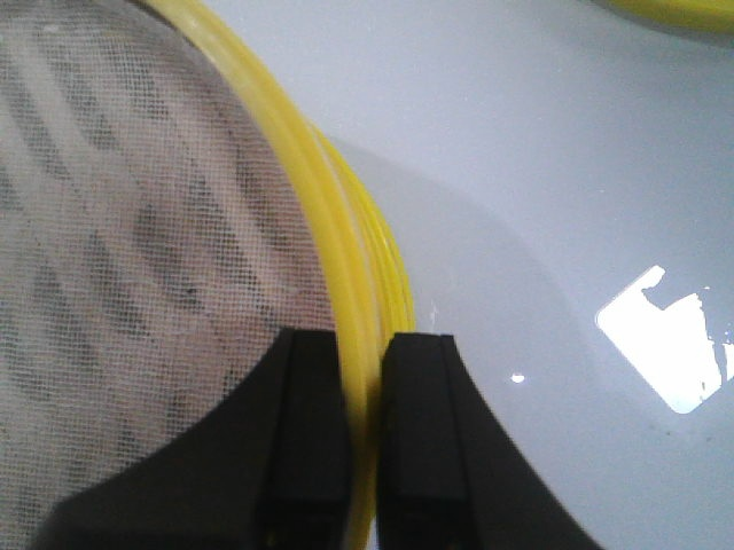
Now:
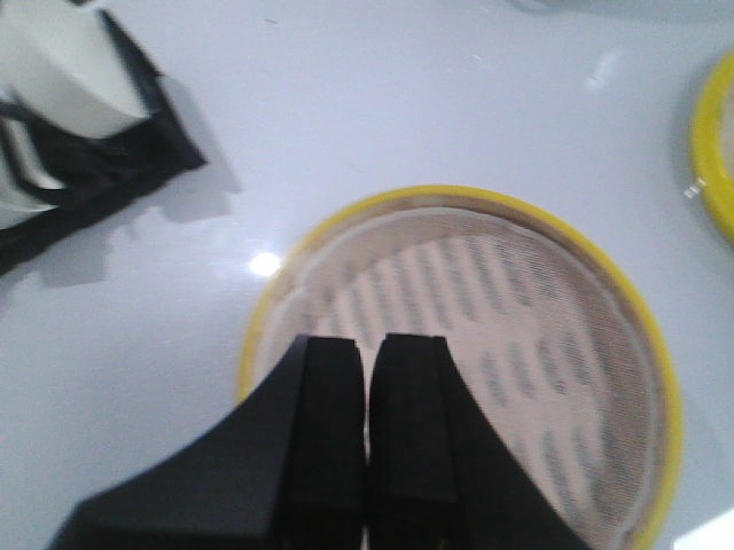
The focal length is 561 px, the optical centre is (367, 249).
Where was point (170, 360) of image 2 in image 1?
out of view
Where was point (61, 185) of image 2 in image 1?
out of view
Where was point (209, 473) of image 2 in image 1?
on the gripper
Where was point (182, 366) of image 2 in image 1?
out of view
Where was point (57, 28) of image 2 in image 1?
out of view
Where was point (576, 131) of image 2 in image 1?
out of view
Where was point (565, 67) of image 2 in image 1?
out of view
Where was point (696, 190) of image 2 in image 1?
out of view
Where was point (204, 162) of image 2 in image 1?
out of view
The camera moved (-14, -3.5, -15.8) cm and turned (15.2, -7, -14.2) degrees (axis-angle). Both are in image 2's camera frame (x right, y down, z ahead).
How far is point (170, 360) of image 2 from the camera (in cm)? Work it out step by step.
Match in image 1: out of view, so can't triangulate
Estimated depth ≈ 43.8 cm
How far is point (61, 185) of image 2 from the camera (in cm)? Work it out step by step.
Match in image 1: out of view, so can't triangulate
Estimated depth ≈ 46.9 cm
